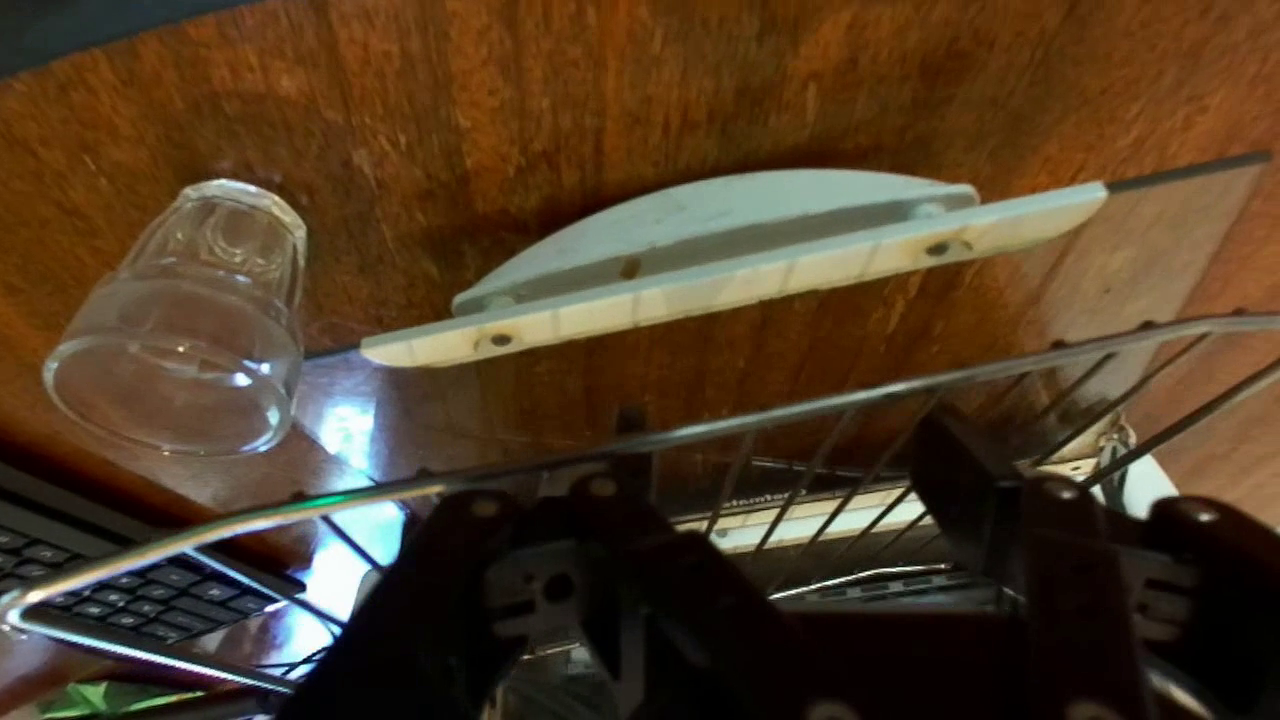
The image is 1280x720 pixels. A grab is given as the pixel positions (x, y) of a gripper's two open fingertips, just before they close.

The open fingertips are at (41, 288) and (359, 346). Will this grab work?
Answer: Yes

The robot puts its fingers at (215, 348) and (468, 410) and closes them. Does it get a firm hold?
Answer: No

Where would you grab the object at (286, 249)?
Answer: [[38, 264], [349, 361]]

